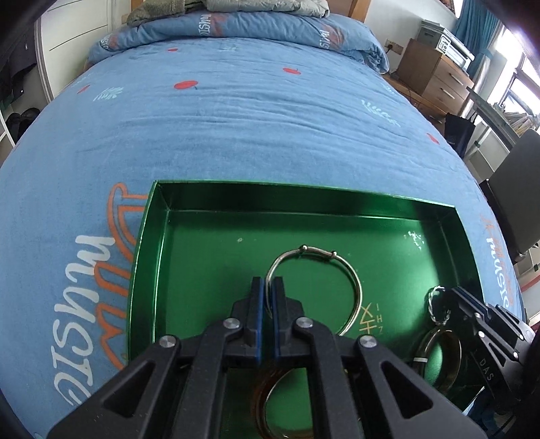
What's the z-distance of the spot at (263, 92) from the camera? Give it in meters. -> Estimated at 0.286 meters.
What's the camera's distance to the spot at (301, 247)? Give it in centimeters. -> 14.5 centimeters.
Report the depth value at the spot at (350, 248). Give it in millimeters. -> Roughly 157 millimeters from the viewpoint.
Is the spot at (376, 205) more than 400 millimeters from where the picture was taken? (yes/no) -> No
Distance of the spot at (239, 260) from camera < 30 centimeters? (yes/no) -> Yes
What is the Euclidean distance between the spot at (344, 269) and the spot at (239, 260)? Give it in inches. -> About 3.1 inches.
